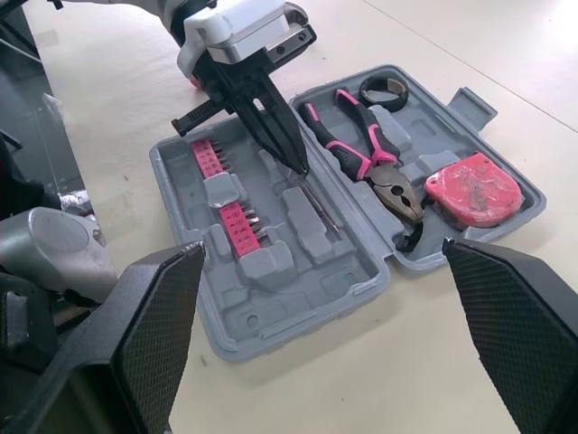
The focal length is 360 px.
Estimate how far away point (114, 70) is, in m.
0.415
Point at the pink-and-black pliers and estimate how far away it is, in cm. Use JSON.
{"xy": [395, 188], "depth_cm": 27.1}
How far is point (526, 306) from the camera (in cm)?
6.8
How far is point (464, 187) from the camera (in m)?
0.260
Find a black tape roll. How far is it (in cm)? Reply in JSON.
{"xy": [385, 93], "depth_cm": 34.5}
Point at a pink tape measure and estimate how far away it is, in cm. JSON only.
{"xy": [475, 189], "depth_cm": 25.7}
